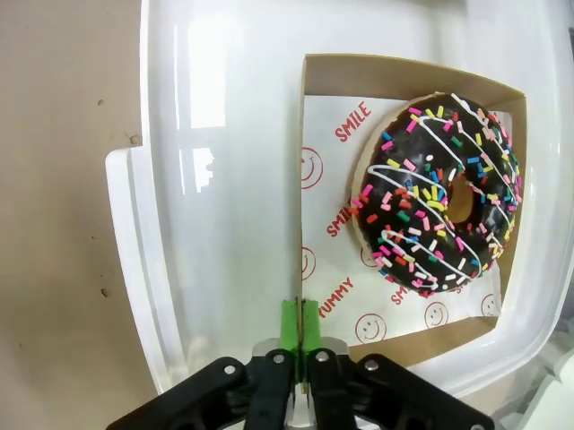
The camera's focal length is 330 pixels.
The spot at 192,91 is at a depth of 13 cm.
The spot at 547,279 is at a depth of 19 cm.
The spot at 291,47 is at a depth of 13 cm.
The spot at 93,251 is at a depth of 14 cm.
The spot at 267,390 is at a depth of 8 cm.
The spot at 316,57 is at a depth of 11 cm.
